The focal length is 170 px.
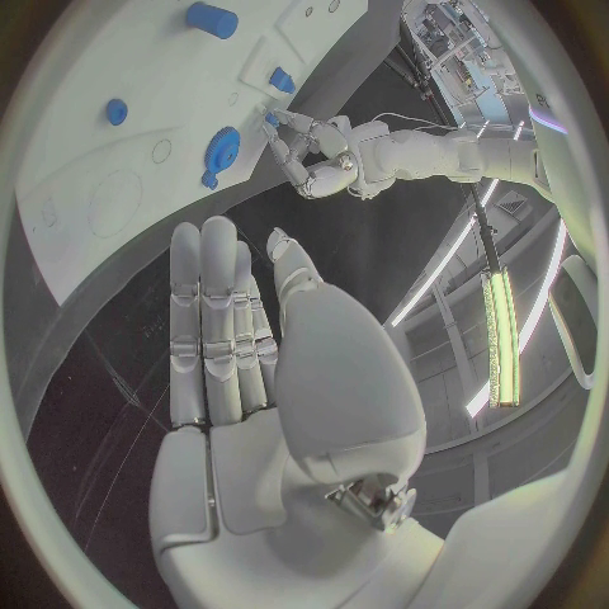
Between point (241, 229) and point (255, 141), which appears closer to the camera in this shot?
point (255, 141)

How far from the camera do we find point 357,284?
1088 mm

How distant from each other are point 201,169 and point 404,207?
1.04 meters

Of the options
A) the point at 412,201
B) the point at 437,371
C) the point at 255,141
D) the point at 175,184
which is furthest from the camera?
the point at 437,371

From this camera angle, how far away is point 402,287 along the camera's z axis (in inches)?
42.70

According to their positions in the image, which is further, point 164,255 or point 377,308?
point 377,308

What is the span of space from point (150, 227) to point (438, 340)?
10.095ft

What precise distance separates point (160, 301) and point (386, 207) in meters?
1.20

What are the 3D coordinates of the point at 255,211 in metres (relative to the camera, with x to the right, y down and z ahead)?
(-0.238, -0.414, 0.888)

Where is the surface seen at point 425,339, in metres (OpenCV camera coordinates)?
(2.084, 0.464, 2.342)

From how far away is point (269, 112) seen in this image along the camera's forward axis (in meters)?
0.22

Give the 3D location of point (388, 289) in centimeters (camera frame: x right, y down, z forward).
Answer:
(63.3, -7.9, 110.4)

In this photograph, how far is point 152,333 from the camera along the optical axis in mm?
544

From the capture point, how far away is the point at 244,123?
19.6cm

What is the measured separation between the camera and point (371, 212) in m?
0.88

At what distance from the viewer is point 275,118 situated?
0.22m

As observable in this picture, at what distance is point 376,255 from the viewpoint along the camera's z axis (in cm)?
99.7

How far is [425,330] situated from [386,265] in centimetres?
218.0

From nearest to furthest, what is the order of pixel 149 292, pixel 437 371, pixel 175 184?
pixel 175 184, pixel 149 292, pixel 437 371

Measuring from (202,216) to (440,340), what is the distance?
9.834 ft

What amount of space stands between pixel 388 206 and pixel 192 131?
100.8 cm

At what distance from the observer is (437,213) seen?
0.82 meters

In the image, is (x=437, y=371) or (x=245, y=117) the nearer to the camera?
(x=245, y=117)
